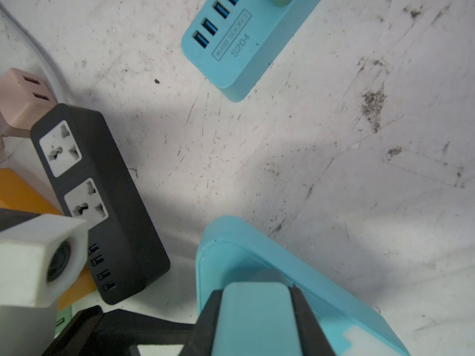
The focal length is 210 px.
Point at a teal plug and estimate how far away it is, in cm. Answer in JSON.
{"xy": [237, 34], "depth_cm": 13.7}
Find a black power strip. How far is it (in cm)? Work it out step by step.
Pixel: (84, 166)
Edges: (56, 105), (141, 290)
Size in the image = √((141 − 56)² + (290 − 105)²) = 204 px
True size ≈ 15.7 cm
Depth = focal length × true size / size in the image = 210 × 15.7 / 204 = 16.2 cm
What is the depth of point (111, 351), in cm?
12.9
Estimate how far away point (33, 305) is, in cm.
8.7
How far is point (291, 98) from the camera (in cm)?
16.2
